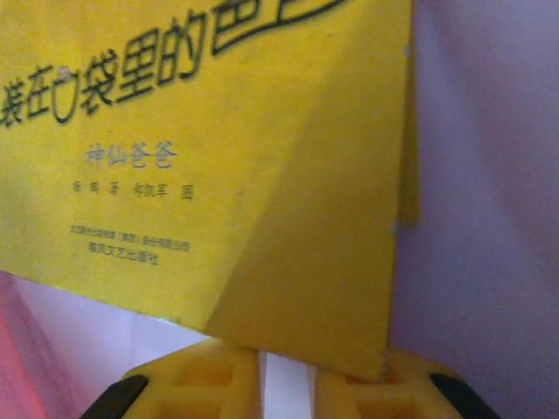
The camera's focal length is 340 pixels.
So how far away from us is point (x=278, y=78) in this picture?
About 6.9 centimeters
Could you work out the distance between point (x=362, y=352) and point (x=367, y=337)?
About 0.3 centimeters
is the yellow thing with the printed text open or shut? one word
Shut
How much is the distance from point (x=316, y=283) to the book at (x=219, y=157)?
About 3.4 centimeters
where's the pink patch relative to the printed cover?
The pink patch is below the left side of the printed cover, at the lower left of the view.
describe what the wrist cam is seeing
A yellow book or booklet with Chinese text on its cover fills the upper left of the view, tilted and partly in shadow. Two yellow gripper fingers with black parts show at the bottom edge. The background is a plain pale purple surface, with a pink patch at the lower left.
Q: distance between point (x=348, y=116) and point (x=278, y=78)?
About 1.8 centimeters
